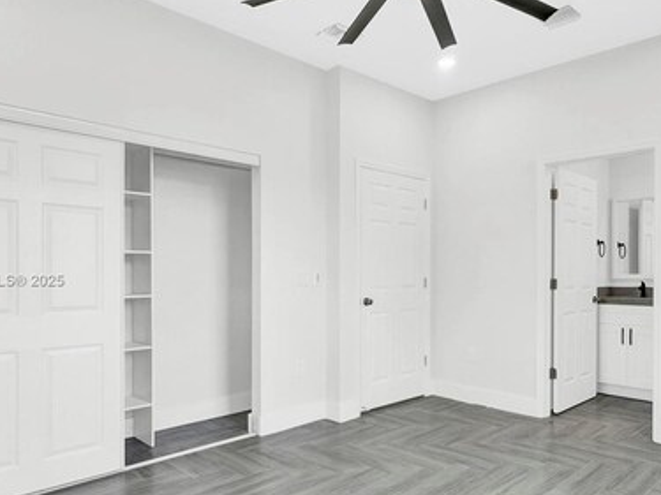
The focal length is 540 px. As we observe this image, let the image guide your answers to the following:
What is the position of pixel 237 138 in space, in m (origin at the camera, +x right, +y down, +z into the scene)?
(-0.66, -0.79, 4.17)

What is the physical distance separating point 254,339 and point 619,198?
13.7 ft

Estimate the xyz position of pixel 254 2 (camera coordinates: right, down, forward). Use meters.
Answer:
(-0.33, -1.13, 2.67)

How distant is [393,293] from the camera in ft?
16.3

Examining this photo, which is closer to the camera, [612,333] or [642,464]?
[642,464]

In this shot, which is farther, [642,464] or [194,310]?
[194,310]

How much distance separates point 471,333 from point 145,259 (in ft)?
9.37

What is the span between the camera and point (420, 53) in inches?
168

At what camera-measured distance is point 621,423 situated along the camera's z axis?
412cm

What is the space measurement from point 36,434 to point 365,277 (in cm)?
260

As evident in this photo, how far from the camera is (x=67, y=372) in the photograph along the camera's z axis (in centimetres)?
336

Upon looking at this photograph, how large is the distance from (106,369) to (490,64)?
3.61m

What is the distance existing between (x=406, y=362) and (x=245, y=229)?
1907 mm

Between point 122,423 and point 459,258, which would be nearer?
point 122,423

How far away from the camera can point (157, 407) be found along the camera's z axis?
4380 millimetres

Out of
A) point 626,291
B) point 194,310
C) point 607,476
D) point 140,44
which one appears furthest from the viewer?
point 626,291

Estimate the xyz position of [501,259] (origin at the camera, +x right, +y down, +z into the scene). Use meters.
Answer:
(1.55, 0.11, 4.72)

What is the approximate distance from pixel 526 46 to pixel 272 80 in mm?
1957

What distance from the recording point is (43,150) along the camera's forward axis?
3.33m

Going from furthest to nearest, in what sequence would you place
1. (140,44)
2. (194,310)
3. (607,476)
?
1. (194,310)
2. (140,44)
3. (607,476)

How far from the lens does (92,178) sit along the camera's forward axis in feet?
11.5

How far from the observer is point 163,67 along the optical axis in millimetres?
3818

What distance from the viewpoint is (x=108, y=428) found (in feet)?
11.4
